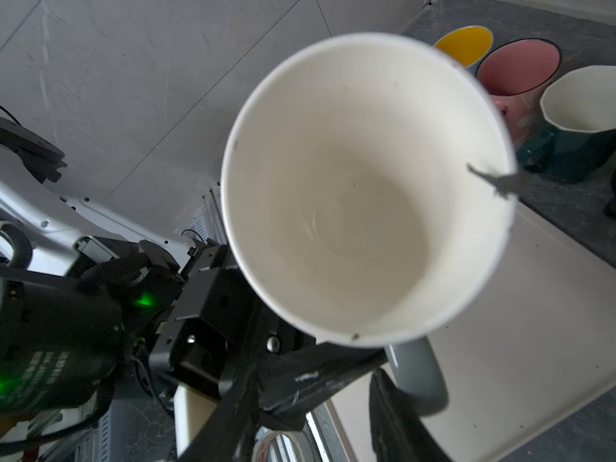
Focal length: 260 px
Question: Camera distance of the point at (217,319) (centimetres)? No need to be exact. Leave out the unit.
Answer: 12

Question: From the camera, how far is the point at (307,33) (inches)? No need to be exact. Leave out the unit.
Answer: 24

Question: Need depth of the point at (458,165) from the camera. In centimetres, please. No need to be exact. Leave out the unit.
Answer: 7

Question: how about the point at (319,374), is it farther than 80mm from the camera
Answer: yes

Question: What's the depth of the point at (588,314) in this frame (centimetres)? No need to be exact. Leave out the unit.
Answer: 28

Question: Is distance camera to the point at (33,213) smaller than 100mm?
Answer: no

